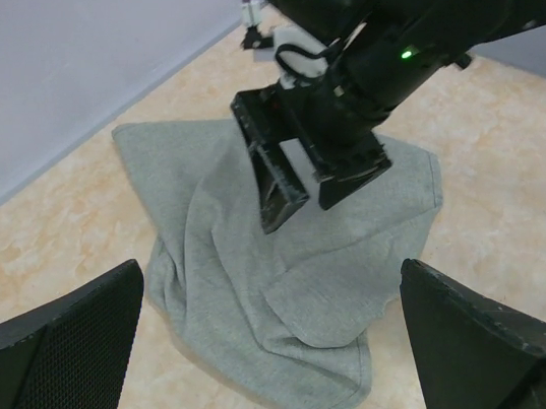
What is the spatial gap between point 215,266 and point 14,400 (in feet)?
1.39

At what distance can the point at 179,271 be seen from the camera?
496mm

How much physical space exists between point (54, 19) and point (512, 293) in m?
0.63

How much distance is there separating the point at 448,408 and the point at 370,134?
300 millimetres

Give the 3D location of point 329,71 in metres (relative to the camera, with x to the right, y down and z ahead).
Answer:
(0.042, -0.098, 0.326)

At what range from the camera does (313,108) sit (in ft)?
1.12

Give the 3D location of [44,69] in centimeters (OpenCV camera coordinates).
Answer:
(-30.2, -17.8, 57.9)

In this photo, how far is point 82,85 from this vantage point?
0.63 metres

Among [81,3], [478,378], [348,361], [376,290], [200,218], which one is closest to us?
[478,378]

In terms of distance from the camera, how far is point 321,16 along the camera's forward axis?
0.28m

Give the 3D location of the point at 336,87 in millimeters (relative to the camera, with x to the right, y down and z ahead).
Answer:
(45, -84, 319)

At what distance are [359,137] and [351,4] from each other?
4.15 inches

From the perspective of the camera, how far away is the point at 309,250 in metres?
0.49

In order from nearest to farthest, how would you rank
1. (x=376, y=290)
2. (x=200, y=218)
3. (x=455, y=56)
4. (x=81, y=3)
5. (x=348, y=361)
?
1. (x=455, y=56)
2. (x=348, y=361)
3. (x=376, y=290)
4. (x=200, y=218)
5. (x=81, y=3)

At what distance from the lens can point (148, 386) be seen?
1.390 ft

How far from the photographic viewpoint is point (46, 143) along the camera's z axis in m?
0.63

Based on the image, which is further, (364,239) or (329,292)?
(364,239)

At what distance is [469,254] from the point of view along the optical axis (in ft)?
1.53

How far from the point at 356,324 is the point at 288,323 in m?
0.07

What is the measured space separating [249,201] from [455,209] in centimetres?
24.0

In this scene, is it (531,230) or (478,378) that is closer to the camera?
(478,378)

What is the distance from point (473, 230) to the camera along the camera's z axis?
0.48 m

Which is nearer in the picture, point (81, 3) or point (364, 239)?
point (364, 239)
